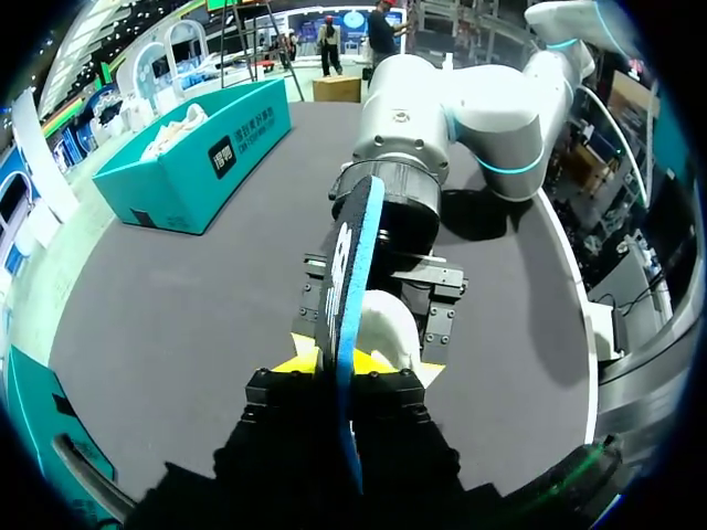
> Quick one: depth of point (210, 195)? Answer in meters.
0.301 m.
> Estimate depth: point (211, 109). Answer in meters.
0.446 m.
> Nearer to camera: point (500, 131), or point (398, 86)?
Point (500, 131).
